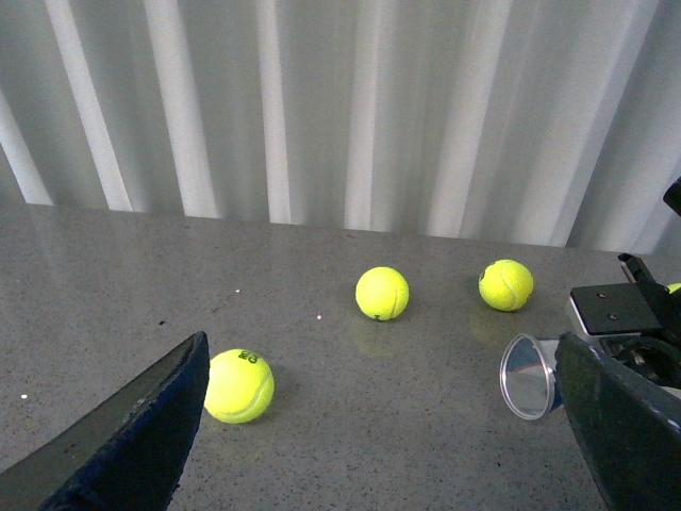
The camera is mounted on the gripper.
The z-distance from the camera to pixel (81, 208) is 817mm.
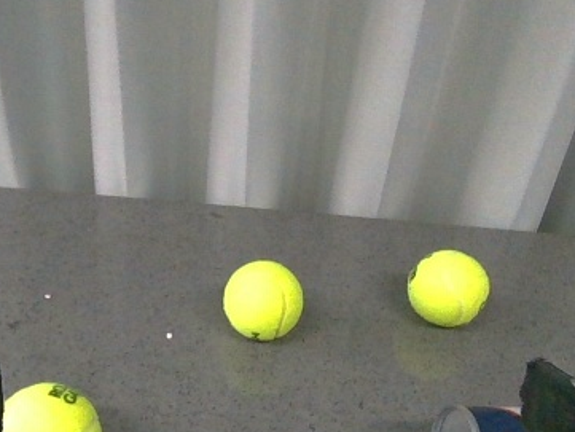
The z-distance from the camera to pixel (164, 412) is 454mm.
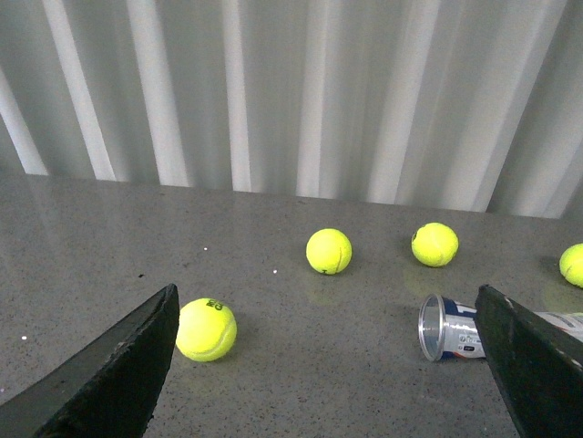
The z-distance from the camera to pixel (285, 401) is 369mm.
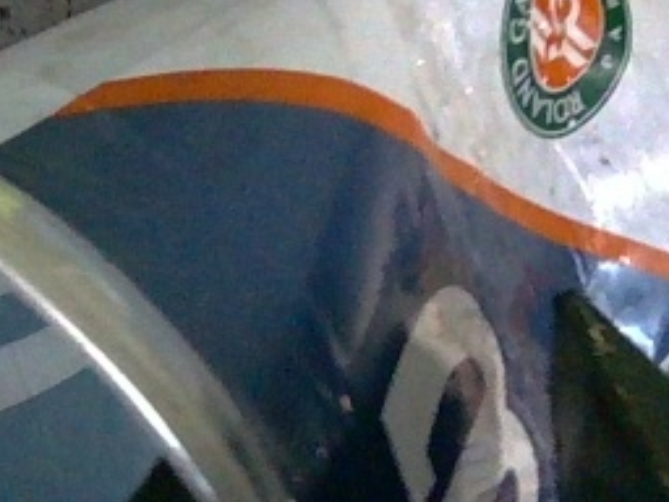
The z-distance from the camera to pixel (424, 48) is 100mm.
